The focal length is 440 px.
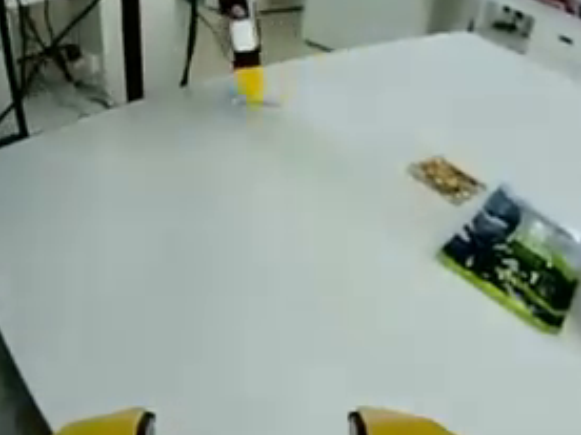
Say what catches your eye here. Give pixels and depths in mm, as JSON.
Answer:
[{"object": "small brown-gold sachet", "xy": [445, 179], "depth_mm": 428}, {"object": "green packet", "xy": [514, 259], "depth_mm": 339}]

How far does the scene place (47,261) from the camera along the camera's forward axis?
0.918 ft

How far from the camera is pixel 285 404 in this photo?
0.745 ft

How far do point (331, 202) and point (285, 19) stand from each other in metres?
3.603

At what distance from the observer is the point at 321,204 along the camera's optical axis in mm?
368

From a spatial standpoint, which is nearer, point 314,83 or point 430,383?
point 430,383

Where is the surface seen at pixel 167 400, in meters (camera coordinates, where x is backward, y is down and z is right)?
(-0.218, 0.098, -0.064)

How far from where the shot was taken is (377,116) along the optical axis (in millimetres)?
522

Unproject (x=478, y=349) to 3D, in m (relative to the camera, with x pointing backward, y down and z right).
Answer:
(-0.269, 0.087, 0.127)

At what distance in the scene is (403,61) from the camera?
0.719 metres

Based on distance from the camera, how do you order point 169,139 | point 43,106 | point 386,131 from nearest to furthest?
point 169,139 → point 386,131 → point 43,106

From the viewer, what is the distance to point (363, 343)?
10.45 inches

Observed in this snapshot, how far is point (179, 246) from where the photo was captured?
12.20 inches

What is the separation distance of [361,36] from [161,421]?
2941mm

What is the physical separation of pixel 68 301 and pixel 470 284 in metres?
0.285

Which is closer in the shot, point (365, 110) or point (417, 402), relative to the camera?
point (417, 402)

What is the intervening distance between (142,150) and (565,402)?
16.10 inches

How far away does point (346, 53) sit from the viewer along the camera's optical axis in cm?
70.1
